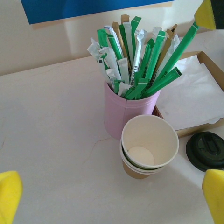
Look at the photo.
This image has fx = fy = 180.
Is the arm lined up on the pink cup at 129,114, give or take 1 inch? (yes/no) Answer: no
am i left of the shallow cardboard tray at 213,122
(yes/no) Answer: yes
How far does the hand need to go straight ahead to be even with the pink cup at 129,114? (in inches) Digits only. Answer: 8.8
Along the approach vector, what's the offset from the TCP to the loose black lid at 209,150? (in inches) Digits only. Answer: 9.4
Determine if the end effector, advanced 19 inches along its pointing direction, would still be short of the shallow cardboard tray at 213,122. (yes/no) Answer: no
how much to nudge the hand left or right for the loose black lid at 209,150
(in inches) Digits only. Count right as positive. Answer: 8.1
